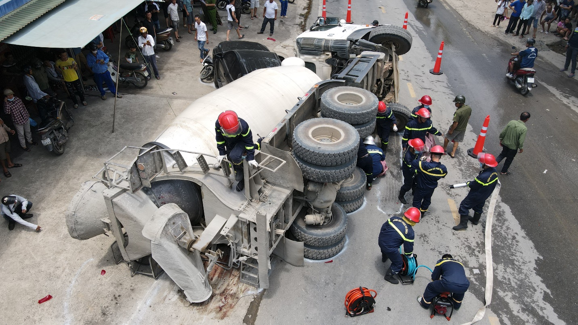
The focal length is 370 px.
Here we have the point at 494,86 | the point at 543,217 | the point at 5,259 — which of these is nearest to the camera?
the point at 5,259

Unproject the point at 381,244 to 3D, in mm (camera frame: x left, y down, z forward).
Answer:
(-1453, 1276, 5785)

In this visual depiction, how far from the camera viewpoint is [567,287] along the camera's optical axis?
19.9 ft

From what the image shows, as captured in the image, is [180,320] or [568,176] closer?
[180,320]

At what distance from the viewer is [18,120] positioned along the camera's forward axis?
8180 millimetres

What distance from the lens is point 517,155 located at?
366 inches

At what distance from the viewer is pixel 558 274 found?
6293 mm

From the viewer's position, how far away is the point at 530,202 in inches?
309

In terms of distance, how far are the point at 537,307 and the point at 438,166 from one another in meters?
2.67

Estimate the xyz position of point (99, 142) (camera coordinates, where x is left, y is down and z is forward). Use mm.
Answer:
(4614, -481, 8992)

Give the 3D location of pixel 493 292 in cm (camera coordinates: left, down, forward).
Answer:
(-328, 209, 593)

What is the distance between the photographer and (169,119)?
10.0 m

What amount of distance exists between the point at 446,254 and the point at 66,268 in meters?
6.10

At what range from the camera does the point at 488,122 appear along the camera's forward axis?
30.1 feet

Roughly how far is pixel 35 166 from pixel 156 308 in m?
4.95

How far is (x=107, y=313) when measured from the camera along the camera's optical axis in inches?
214

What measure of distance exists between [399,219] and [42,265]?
19.2ft

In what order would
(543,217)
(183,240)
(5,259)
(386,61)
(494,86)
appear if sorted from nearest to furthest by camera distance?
(183,240)
(5,259)
(543,217)
(386,61)
(494,86)

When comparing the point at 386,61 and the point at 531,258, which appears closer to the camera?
the point at 531,258

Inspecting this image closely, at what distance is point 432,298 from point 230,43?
908 cm

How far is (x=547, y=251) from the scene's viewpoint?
6734 millimetres

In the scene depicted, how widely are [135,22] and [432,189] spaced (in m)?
12.5
